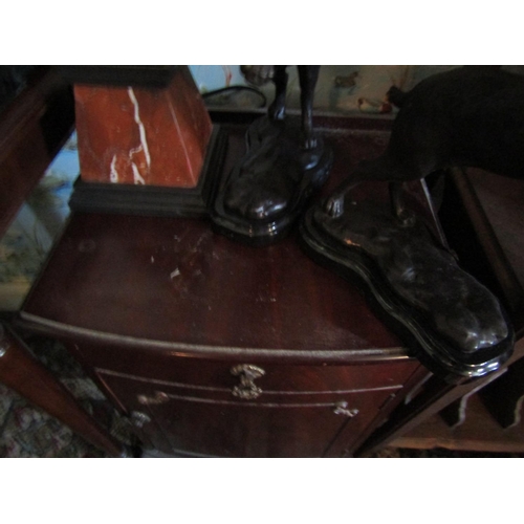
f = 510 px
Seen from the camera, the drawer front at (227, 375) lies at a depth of 0.548 metres.
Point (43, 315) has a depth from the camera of 0.520 metres.
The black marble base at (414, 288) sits 0.492 metres from the camera.
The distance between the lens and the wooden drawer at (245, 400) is 0.608 metres.
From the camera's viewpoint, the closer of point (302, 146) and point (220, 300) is point (220, 300).
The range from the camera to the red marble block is 0.554 metres.
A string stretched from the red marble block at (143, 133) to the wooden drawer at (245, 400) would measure 0.330 metres.
